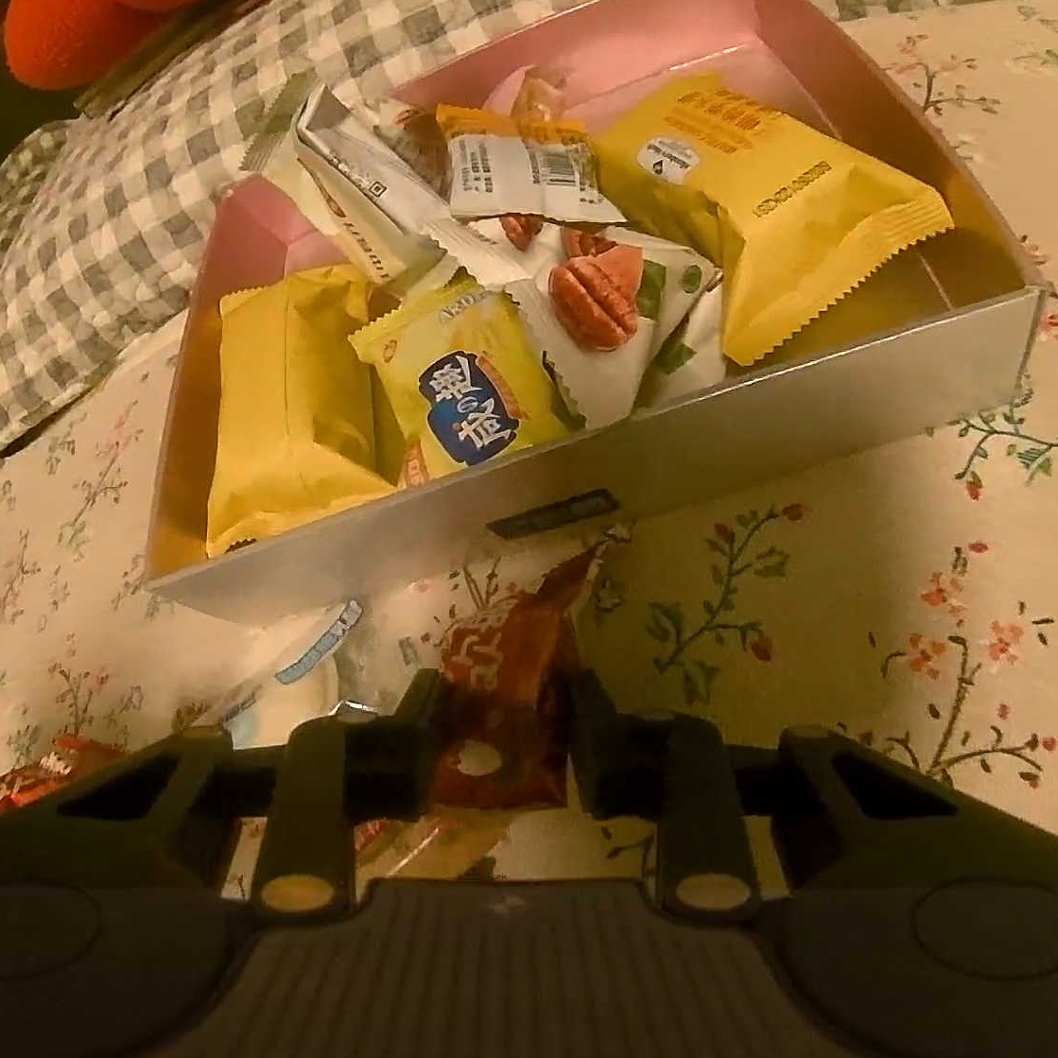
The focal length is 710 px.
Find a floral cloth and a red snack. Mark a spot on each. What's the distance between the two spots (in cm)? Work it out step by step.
Floral cloth: at (1021, 597), depth ≈ 12.8 cm
Red snack: at (507, 660), depth ≈ 13.5 cm
Gap in the image plane ≈ 11.8 cm
Depth gap = 13.5 − 12.8 = 0.7 cm
Distance = √(gap in the image plane² + depth gap²) = √(11.8² + 0.7²) = 11.8 cm
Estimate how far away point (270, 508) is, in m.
0.20
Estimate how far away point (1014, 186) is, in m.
0.16
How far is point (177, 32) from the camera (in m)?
0.32
